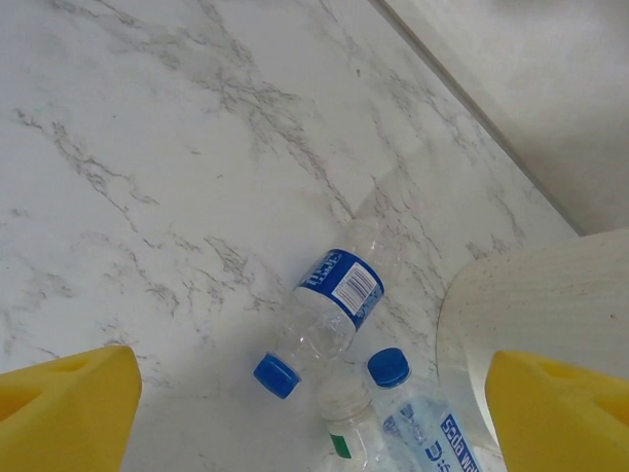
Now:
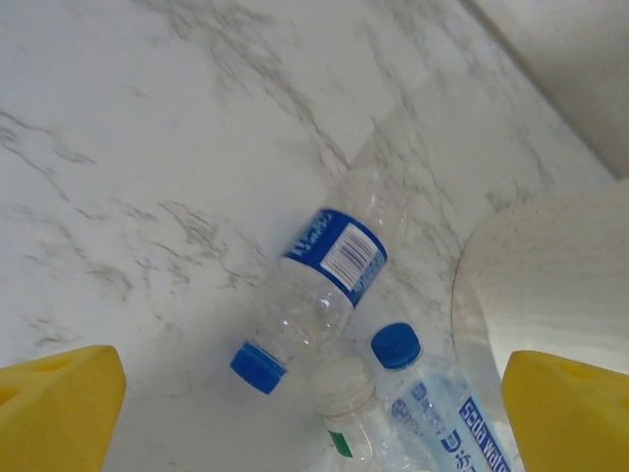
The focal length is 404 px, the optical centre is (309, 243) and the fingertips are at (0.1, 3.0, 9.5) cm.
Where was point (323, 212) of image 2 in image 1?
[334, 252]
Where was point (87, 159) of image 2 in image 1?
[153, 201]
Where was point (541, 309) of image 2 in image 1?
[509, 342]
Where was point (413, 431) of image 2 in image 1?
[401, 442]
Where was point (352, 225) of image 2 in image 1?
[357, 263]
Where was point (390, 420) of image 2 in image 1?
[382, 431]
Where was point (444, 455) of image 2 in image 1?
[427, 462]
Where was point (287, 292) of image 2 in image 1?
[302, 314]
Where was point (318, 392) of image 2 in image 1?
[323, 399]
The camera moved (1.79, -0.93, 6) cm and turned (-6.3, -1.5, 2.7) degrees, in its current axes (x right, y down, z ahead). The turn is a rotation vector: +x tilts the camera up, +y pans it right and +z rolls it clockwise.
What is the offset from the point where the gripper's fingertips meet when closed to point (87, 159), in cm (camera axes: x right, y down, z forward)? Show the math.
Match in image 1: (153, 201)
Lens distortion: small
With the camera's turn undone = (153, 201) rotated by (6.3, 1.5, -2.7) degrees = (160, 163)
Disparity in x = 160 - 87 = 73 px
Pixels from centre = 160 - 309 = -149 px
Depth = (focal length * move right - pixels from centre * move ahead) / disparity = (404 * 1.79 - (-149) * 6) / 73 = (723.16 - (-894)) / 73 = 1617.16 / 73 = 22.2 cm
Right of the camera = (x - centre x) * depth / focal length = (87 - 309) * 22.2 / 404 = -12.2 cm
Down from the camera = (y - centre y) * depth / focal length = (159 - 243) * 22.2 / 404 = -4.6 cm
Offset = (right, down, depth) - fingertips = (-12.2, -4.6, 22.2) - (0.1, 3.0, 9.5) = (-12.3, -7.6, 12.7) cm
Is that point where the fingertips would close? no
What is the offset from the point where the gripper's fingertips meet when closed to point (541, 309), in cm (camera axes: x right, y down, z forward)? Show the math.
Match in image 1: (509, 342)
Lens distortion: small
With the camera's turn undone = (509, 342) rotated by (6.3, 1.5, -2.7) degrees = (522, 287)
Disparity in y = 287 - 309 = -22 px
Pixels from centre = 287 - 243 = 44 px
Depth = (focal length * move down - pixels from centre * move ahead) / disparity = (404 * (-0.93) - 44 * 6) / (-22) = (-375.72 - 264) / (-22) = -639.72 / (-22) = 29.1 cm
Right of the camera ≈ 16.9 cm
Down from the camera ≈ 4.7 cm
Offset = (right, down, depth) - fingertips = (16.9, 4.7, 29.1) - (0.1, 3.0, 9.5) = (16.8, 1.7, 19.6) cm
Is that point where the fingertips would close? no
